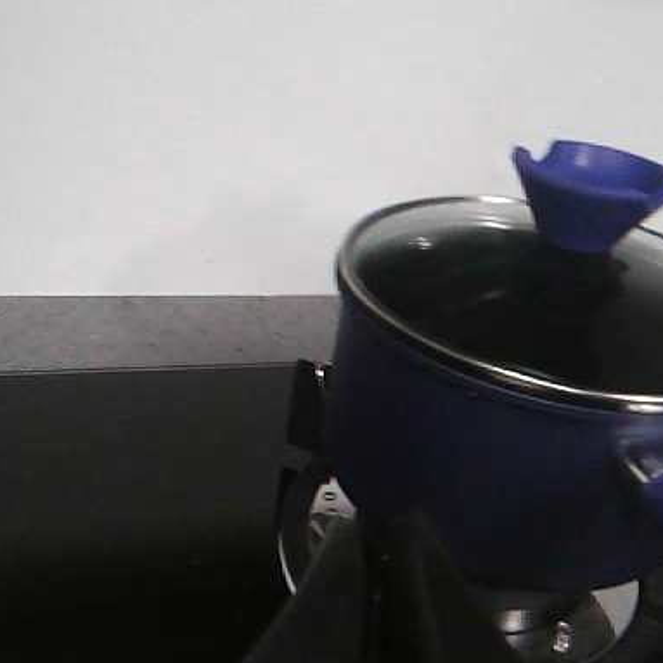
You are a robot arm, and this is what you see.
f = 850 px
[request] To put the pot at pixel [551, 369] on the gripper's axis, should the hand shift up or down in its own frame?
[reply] down
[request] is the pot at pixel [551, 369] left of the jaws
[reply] no
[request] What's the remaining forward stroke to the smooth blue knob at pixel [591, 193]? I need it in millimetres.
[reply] 175 millimetres
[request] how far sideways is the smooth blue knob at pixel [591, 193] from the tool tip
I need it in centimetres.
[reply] right by 7.0 centimetres
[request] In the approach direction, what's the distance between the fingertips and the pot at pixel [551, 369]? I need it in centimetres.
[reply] 13.9 centimetres
